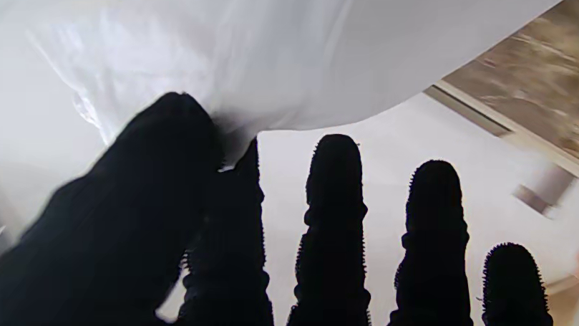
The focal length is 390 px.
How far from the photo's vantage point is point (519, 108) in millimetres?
436

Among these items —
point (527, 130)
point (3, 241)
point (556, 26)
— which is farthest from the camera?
point (3, 241)

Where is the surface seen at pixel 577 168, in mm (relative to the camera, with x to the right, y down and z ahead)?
(353, 7, 461)

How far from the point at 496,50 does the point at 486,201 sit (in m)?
0.246

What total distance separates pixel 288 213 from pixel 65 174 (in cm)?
44.0

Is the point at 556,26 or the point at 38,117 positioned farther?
the point at 38,117

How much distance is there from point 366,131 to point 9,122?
734 mm

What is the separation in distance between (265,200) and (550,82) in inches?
16.80

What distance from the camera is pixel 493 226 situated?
20.82 inches

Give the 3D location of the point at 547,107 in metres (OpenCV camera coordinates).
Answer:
(0.268, -0.057, 0.395)

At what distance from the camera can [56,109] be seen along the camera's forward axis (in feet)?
2.665

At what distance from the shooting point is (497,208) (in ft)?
1.759

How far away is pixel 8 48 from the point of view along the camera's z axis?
0.917 m

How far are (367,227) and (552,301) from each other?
0.825 ft

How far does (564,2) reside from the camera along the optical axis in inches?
10.82

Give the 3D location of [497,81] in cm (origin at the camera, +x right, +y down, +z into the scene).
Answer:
(22.8, -8.9, 42.2)

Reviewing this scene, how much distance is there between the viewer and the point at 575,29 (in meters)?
0.290

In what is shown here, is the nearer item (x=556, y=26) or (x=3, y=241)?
(x=556, y=26)

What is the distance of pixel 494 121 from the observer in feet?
1.653

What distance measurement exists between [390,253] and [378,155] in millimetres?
155

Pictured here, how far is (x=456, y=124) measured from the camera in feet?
1.938

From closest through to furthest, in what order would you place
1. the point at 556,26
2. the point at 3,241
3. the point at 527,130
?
the point at 556,26, the point at 527,130, the point at 3,241

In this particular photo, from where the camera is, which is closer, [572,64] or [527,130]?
[572,64]
